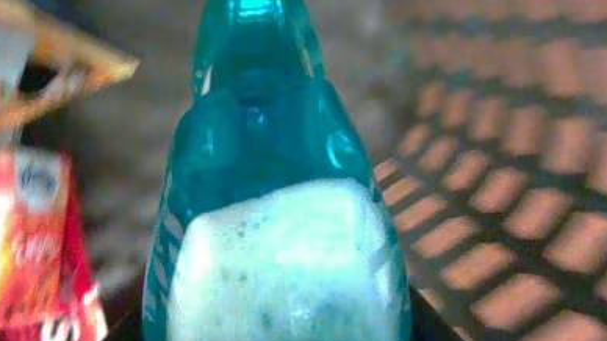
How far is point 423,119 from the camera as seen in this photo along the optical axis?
286mm

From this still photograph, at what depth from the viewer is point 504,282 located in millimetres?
191

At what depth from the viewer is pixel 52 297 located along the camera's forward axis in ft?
0.783

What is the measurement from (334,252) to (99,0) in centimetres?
23.0

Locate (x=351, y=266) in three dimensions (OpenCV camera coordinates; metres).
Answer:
(0.007, 0.013, 0.073)

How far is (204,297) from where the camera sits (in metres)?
0.071

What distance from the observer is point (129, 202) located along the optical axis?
11.20 inches

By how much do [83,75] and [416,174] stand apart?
16.8 cm

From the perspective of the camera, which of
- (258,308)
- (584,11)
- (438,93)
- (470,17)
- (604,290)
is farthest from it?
(438,93)

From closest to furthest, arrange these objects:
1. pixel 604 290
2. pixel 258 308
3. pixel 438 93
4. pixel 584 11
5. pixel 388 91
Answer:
pixel 258 308
pixel 604 290
pixel 584 11
pixel 438 93
pixel 388 91

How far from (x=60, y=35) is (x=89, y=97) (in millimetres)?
63

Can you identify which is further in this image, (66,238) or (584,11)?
(66,238)

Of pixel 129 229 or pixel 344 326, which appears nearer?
pixel 344 326

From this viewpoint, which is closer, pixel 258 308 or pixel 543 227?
pixel 258 308

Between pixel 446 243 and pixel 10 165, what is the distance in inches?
7.41

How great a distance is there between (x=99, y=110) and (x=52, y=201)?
0.192 ft

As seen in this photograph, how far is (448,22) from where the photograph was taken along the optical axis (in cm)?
25.9

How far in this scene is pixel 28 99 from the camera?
0.185 metres

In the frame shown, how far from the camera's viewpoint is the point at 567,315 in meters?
0.167

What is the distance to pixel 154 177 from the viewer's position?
0.931 ft

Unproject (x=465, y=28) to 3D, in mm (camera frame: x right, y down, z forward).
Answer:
(80, -70, 249)

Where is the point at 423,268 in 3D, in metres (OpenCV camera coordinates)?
(0.051, 0.041, 0.221)

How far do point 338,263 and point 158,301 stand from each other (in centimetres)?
2.7
